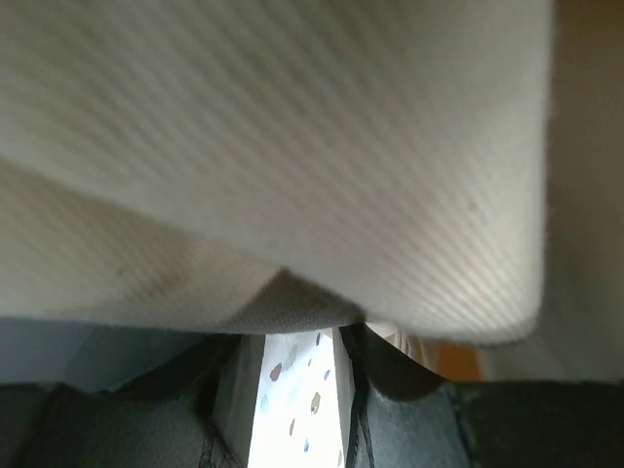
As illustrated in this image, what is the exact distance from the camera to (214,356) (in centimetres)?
8.6

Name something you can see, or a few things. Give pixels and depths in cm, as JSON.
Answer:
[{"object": "cloth", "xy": [292, 147], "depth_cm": 5.4}]

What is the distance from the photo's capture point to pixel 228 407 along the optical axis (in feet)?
0.273

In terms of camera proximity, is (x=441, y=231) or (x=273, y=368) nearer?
(x=441, y=231)

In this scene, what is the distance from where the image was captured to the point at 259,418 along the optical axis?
170 mm

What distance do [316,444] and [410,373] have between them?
0.214 metres

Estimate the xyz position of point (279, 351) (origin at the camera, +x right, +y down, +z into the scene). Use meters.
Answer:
(-0.018, 0.054, 0.178)

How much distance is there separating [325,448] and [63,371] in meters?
0.239

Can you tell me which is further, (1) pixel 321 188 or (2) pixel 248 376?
(2) pixel 248 376

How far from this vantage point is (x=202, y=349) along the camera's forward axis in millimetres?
91

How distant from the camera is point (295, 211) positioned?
59 millimetres

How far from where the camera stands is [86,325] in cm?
8.2

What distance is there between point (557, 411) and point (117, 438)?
4.5cm

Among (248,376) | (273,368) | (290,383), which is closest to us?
(248,376)

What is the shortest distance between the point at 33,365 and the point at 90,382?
15 mm

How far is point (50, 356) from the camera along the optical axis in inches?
2.99

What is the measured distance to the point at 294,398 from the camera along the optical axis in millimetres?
206

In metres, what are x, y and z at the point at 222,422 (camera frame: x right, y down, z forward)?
(-0.020, 0.038, 0.078)
